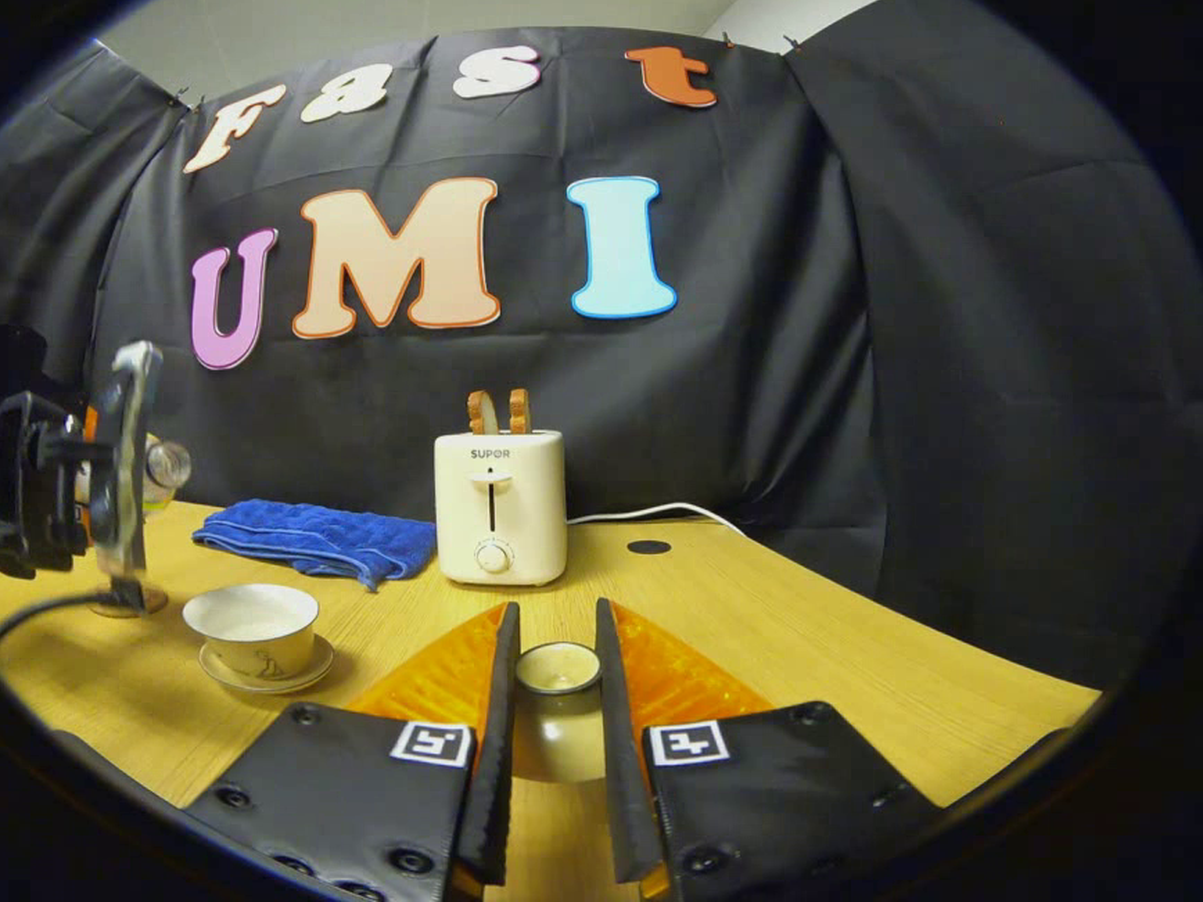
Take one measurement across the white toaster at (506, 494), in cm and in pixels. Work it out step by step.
Actual span ≈ 13.4 cm
Opposite edges: (436, 497), (565, 493)
Span in the image = √((565 - 436)² + (497 - 493)²) = 129 px
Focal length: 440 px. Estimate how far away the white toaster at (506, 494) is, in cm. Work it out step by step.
Depth = focal length × actual span / span in the image = 440 × 13.4 / 129 = 45.7 cm
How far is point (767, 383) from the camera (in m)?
0.698
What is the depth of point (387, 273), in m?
0.736
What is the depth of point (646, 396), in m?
0.719
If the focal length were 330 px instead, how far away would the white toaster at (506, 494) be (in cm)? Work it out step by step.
Depth = focal length × actual span / span in the image = 330 × 13.4 / 129 = 34.3 cm
